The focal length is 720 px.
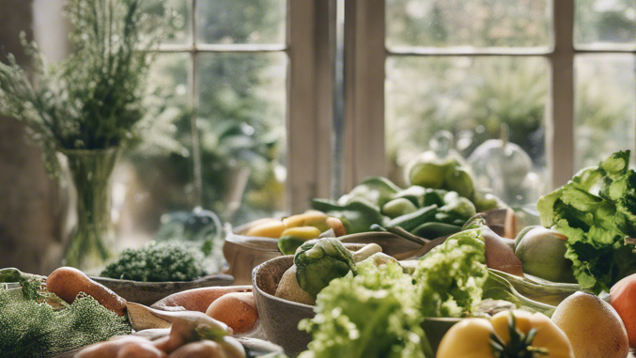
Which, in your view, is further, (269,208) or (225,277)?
(269,208)

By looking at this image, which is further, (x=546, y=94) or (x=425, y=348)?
(x=546, y=94)

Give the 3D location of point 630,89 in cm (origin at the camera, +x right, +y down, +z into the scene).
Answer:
(91, -26, 206)

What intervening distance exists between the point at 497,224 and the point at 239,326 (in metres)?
0.67

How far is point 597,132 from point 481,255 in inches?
55.6

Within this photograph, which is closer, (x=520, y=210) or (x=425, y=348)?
(x=425, y=348)

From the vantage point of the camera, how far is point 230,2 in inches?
81.3

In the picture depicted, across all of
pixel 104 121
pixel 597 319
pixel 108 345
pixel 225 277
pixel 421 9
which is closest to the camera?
pixel 108 345

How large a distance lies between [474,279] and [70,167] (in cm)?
125

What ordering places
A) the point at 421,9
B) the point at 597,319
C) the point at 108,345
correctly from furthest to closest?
1. the point at 421,9
2. the point at 597,319
3. the point at 108,345

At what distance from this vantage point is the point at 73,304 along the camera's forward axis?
955mm

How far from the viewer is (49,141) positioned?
1.79m

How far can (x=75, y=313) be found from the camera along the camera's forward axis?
37.0 inches

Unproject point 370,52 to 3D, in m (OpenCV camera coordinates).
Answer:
(0.15, -0.36, 2.05)

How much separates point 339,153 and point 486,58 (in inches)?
19.8

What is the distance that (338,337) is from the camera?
556 millimetres

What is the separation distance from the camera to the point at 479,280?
0.82m

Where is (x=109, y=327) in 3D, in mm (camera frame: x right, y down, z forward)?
(-274, 196, 960)

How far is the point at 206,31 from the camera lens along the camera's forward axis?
2.08 m

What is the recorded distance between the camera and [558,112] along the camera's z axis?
6.69ft

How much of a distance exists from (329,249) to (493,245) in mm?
390

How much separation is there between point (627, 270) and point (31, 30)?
1551mm

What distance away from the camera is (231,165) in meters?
2.10
